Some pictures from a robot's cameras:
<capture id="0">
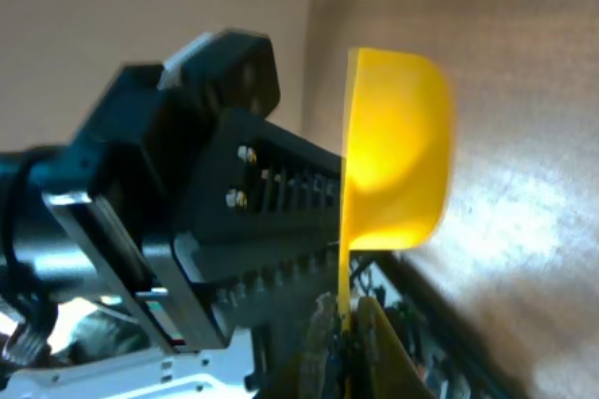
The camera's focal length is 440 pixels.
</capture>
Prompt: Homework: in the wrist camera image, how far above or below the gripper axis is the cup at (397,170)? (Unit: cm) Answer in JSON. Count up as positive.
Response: {"up_cm": 2.4}

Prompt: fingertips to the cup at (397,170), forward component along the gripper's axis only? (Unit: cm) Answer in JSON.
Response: {"answer_cm": 2.2}

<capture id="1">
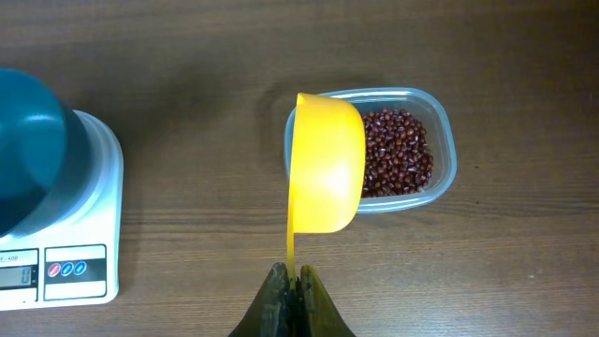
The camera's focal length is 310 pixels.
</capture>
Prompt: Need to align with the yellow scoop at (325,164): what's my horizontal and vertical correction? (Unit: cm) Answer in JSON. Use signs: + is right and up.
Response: {"right_cm": 0.9, "up_cm": 3.0}

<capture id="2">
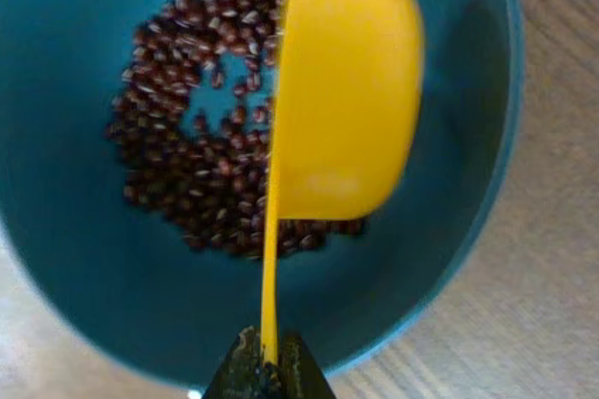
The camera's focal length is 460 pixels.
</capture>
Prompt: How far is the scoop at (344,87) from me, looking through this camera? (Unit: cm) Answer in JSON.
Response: {"answer_cm": 11.6}

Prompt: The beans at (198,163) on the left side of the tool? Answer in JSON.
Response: {"answer": true}

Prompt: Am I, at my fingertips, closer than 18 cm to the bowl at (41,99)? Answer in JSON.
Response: {"answer": true}

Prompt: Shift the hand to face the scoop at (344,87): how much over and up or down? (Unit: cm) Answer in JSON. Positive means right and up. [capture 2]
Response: {"right_cm": 1.7, "up_cm": 4.5}

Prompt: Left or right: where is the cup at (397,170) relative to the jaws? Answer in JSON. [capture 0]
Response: {"answer": "right"}

